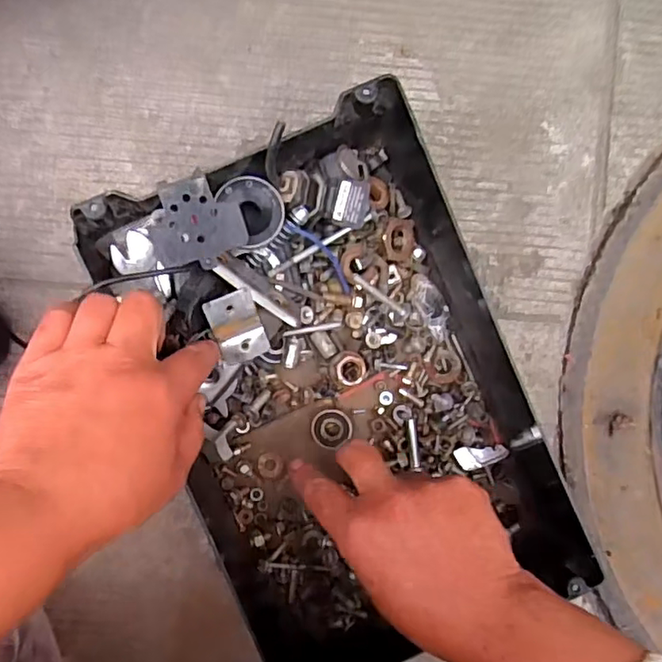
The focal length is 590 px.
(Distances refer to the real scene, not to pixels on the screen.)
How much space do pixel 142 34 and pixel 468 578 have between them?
16.49 inches

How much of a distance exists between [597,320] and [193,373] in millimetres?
312

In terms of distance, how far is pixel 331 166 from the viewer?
1.315 ft

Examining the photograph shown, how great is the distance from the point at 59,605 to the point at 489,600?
0.316 m

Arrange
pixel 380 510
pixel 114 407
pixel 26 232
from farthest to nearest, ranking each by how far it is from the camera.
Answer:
pixel 26 232, pixel 380 510, pixel 114 407

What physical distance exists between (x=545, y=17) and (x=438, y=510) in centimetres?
37.5

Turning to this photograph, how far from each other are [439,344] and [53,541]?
28.7 cm

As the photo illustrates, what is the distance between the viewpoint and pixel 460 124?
0.450m

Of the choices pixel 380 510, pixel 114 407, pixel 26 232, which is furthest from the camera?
pixel 26 232

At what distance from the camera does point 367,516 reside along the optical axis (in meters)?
0.302

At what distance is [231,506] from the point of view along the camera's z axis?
0.414 metres

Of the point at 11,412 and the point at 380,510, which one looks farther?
the point at 380,510

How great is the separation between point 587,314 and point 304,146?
0.805 feet

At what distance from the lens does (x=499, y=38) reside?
455 mm

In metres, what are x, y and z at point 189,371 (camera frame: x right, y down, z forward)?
(-0.076, 0.022, 0.315)

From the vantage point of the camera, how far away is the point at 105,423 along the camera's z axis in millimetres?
263

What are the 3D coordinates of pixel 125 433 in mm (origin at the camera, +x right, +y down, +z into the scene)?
(-93, 47, 265)

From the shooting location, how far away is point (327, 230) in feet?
1.386

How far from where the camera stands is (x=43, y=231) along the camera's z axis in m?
0.425

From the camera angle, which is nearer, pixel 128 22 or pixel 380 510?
pixel 380 510

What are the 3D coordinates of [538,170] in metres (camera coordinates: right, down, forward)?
(0.155, -0.119, 0.451)

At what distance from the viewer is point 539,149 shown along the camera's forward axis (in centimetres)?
45.2

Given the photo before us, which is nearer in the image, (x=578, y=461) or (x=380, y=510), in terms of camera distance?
(x=380, y=510)
